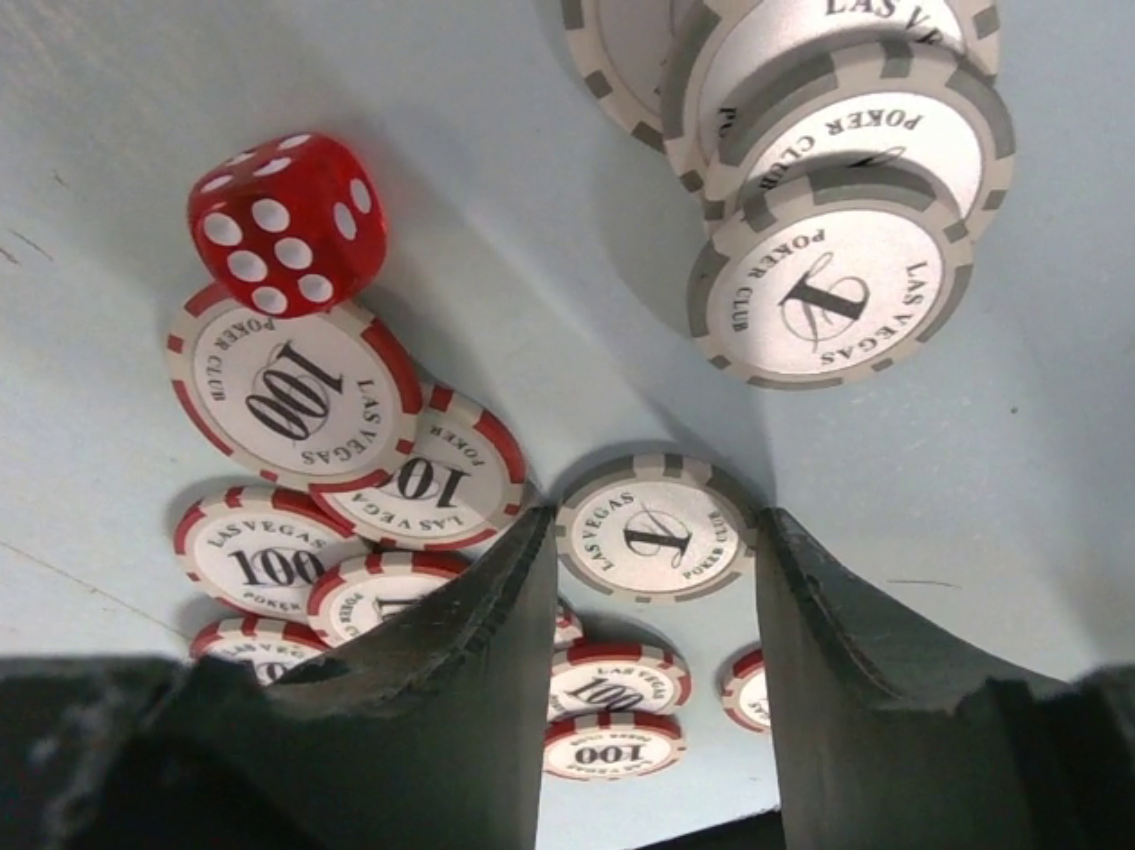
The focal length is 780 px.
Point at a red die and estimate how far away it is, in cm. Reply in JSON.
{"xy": [286, 215], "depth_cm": 9.1}
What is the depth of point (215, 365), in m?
0.121
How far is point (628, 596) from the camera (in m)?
0.161
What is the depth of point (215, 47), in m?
0.094
